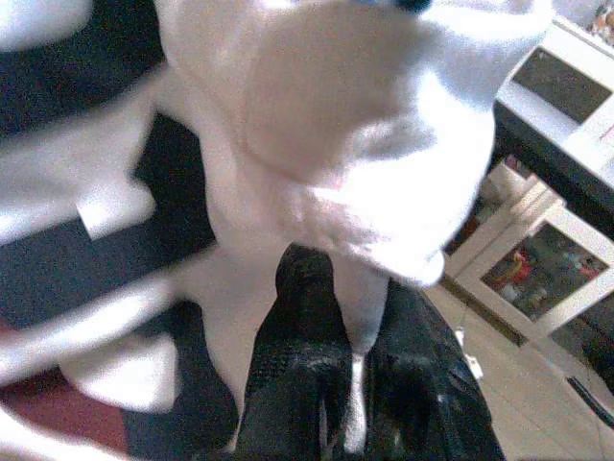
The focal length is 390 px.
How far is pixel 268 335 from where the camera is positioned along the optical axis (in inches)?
2.52

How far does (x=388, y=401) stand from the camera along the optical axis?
0.060 m

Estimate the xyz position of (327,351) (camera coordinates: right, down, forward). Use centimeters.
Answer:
(0.3, 1.9, 6.0)

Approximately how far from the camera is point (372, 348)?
2.46 inches

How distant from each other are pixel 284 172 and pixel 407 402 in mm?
40

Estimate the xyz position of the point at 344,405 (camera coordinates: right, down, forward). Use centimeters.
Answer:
(0.6, 2.8, 6.2)

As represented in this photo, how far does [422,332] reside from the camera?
2.42 inches

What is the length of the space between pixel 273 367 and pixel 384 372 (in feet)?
0.055

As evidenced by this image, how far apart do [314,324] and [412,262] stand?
0.72 inches

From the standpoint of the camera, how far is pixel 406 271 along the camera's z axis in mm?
62

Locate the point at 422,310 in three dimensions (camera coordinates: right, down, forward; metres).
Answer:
(0.019, 0.013, 0.064)

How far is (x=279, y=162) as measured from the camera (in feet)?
0.199

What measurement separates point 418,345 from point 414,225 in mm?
18

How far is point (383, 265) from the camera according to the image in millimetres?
61

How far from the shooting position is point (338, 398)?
0.061 m

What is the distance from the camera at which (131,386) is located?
5.83 inches
